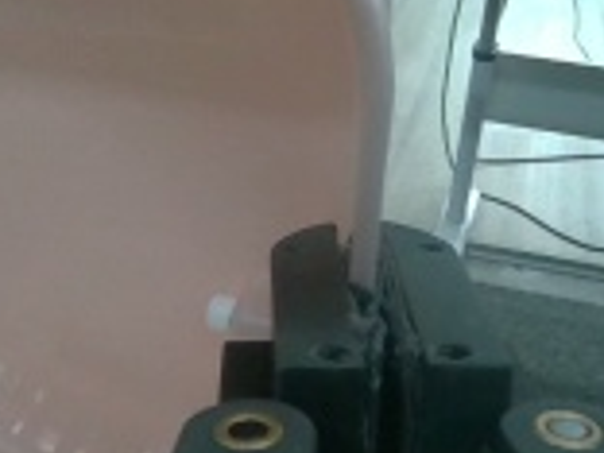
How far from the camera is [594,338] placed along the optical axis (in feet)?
4.855

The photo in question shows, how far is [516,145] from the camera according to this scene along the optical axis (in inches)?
82.74

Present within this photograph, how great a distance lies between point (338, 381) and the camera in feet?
0.258

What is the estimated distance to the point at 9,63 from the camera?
0.167 metres

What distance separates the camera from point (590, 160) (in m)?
2.058

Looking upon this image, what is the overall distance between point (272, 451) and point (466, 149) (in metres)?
1.636

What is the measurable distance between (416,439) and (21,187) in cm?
12.2

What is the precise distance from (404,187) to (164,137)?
1752 mm

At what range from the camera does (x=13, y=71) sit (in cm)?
16.8

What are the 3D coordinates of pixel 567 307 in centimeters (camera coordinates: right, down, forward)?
(48.7, 15.1, 155.5)

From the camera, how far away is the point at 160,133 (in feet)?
0.531

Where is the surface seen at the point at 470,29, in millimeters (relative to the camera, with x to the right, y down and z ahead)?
(512, -602, 2596)

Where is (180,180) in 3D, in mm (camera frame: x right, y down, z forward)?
(-24, -9, 163)

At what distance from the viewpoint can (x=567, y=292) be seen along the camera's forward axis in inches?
62.79

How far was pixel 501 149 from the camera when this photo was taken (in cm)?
208.4

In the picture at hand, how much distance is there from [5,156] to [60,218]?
1.7cm
